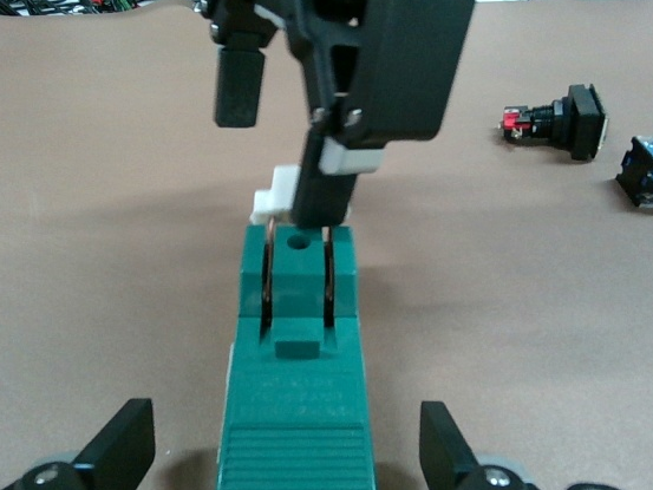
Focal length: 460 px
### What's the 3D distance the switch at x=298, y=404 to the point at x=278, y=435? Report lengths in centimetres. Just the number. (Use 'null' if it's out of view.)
1.1

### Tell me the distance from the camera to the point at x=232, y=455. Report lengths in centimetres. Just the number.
12.2

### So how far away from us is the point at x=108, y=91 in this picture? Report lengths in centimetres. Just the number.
40.1

